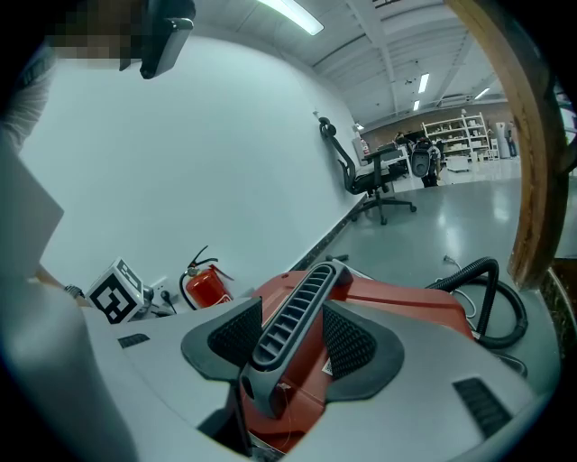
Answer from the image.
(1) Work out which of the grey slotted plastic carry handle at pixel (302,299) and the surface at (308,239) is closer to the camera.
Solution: grey slotted plastic carry handle at pixel (302,299)
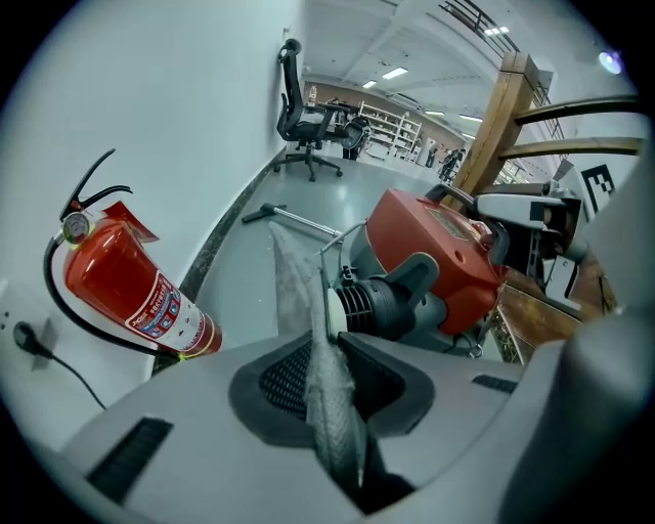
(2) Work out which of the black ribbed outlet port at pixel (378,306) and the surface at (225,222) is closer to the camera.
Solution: black ribbed outlet port at pixel (378,306)
